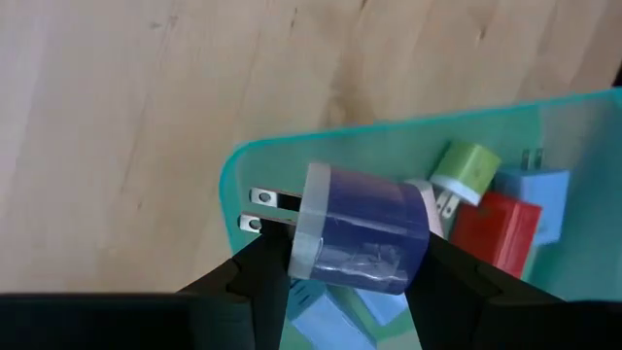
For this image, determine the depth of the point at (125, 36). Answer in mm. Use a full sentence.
The depth of the point at (125, 36) is 156 mm.

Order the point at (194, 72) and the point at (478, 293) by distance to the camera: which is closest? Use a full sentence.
Of the point at (194, 72) and the point at (478, 293), nearest the camera position is the point at (478, 293).

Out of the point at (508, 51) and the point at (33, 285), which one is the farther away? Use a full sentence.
Of the point at (508, 51) and the point at (33, 285), the one sitting further away is the point at (508, 51).

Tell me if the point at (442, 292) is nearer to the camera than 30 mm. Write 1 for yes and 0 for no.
0

